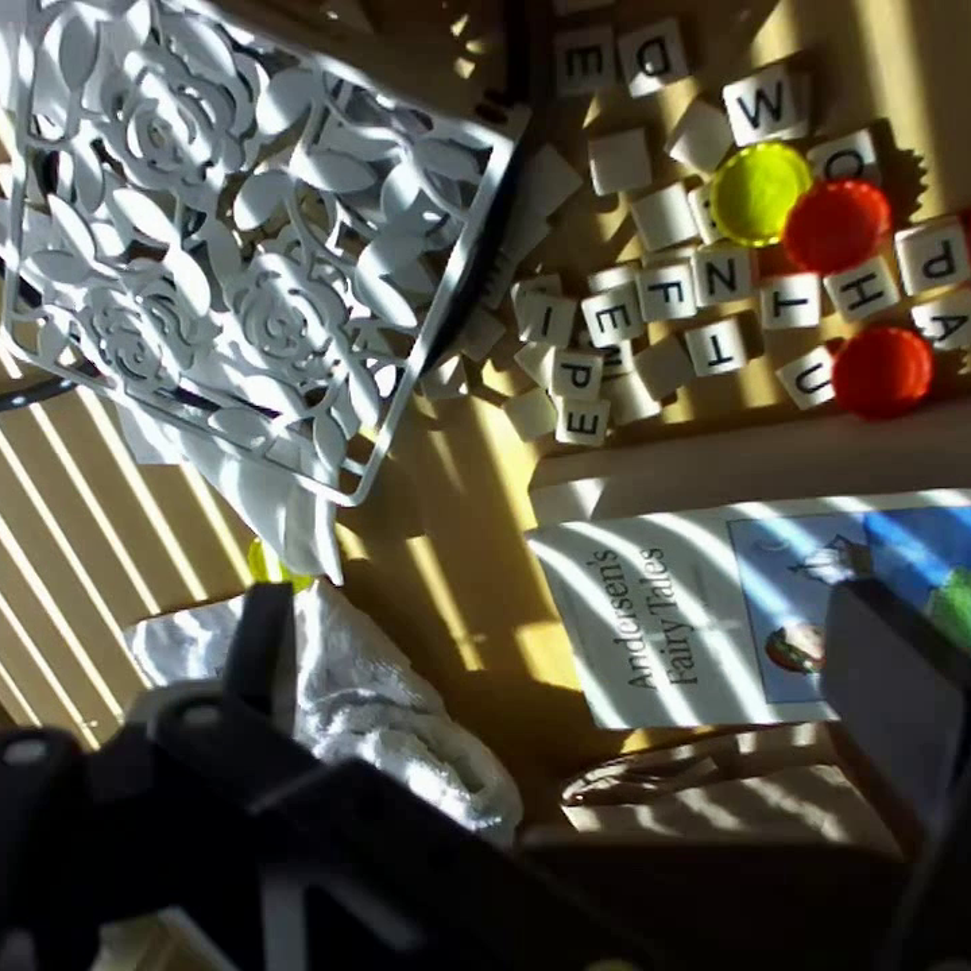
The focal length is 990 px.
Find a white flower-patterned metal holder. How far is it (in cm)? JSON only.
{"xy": [256, 190], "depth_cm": 32.6}
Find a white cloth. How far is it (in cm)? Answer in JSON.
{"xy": [370, 712], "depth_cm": 47.6}
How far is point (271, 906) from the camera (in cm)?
9.8
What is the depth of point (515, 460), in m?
0.407
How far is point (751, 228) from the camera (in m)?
0.328
